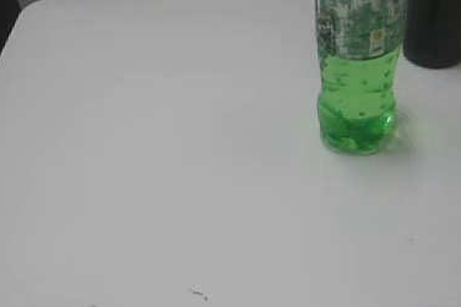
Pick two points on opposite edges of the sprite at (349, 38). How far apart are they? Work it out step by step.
Real size ≈ 5.6 cm
Endpoints: (316, 38), (402, 38)
Size in pixels = 402 − 316 = 86 px
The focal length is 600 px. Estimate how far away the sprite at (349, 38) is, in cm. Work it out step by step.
Depth = focal length × real size ÷ size in pixels = 600 × 5.6 ÷ 86 = 39.1 cm
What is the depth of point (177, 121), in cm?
52.4
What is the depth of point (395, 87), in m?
0.52
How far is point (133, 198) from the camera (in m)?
0.47
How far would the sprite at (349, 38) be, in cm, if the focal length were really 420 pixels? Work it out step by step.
Depth = focal length × real size ÷ size in pixels = 420 × 5.6 ÷ 86 = 27.3 cm
